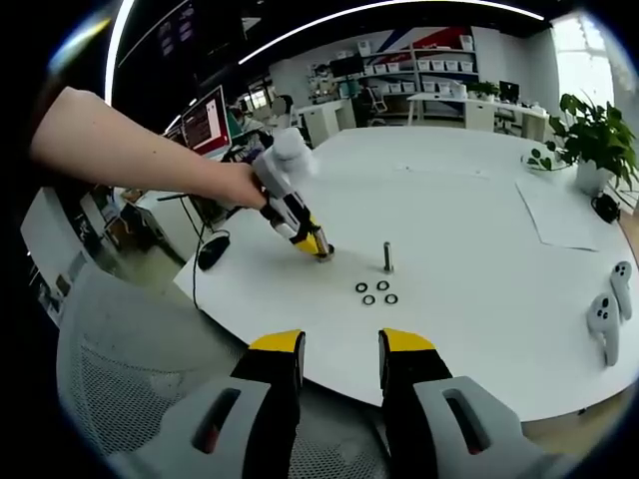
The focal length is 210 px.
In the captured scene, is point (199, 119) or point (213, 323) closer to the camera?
point (213, 323)

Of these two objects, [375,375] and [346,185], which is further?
[346,185]

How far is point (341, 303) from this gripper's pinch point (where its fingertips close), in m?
0.181

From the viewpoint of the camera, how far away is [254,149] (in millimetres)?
2126

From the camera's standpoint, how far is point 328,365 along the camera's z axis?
0.235 m

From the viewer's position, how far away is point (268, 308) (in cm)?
32.7

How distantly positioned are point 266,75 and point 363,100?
2.956 m

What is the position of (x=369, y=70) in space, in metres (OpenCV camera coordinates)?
(0.922, -4.354, 4.089)

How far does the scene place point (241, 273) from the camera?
410 mm

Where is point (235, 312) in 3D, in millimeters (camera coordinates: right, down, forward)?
(-178, 132, 334)

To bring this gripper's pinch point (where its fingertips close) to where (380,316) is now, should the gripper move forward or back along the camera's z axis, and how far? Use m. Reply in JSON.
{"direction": "forward", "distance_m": 0.145}

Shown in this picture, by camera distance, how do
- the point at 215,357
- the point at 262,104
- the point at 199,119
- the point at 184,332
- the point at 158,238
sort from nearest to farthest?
the point at 215,357
the point at 184,332
the point at 199,119
the point at 158,238
the point at 262,104

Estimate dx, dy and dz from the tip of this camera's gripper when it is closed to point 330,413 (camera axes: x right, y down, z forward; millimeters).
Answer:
(-15, 148, 56)

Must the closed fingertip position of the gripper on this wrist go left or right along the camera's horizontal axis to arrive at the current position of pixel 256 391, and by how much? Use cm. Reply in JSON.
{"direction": "left", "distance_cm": 3.8}

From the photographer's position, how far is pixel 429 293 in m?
0.277

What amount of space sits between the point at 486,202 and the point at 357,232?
12.43 inches

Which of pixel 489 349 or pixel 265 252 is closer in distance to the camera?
pixel 489 349

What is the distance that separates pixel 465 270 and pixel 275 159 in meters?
0.318

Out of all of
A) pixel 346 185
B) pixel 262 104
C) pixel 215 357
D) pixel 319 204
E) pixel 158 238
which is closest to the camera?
pixel 215 357

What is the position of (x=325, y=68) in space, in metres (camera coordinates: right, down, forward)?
(-0.196, -4.180, 3.905)

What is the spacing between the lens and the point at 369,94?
3.780m

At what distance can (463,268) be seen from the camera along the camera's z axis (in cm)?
28.9

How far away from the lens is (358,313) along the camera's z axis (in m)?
0.285

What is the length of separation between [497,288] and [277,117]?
8.360 feet

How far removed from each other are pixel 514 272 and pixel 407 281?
19.2 centimetres

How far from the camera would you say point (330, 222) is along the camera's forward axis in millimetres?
468

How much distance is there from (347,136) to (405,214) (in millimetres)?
789
